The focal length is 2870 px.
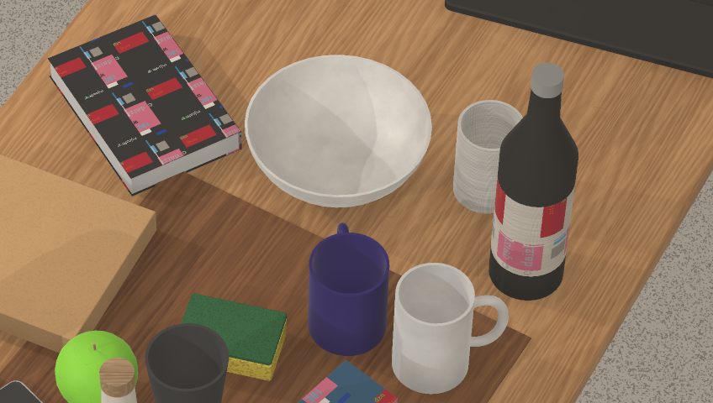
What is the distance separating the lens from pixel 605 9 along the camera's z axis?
3119mm

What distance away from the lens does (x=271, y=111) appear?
9.799ft

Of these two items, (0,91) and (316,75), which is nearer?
(316,75)

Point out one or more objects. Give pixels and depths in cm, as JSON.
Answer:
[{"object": "sponge", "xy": [242, 332], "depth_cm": 280.6}]

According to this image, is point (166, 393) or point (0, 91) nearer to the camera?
point (166, 393)

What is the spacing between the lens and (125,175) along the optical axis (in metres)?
2.95

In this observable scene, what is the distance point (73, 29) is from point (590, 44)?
55.9cm

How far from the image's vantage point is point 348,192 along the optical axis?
2958 millimetres

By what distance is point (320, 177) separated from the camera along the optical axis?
297.1cm

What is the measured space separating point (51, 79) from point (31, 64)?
3.755 feet

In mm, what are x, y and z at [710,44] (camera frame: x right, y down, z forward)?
(382, -170, 3090)

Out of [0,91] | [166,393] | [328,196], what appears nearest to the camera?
[166,393]

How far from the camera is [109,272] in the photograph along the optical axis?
2.85 meters

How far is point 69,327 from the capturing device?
9.209 feet

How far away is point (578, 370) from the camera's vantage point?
9.281 feet

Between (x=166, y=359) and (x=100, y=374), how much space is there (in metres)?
0.30

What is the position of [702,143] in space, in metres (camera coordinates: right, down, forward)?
(0.364, -0.061, 3.017)

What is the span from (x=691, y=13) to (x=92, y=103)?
660 mm
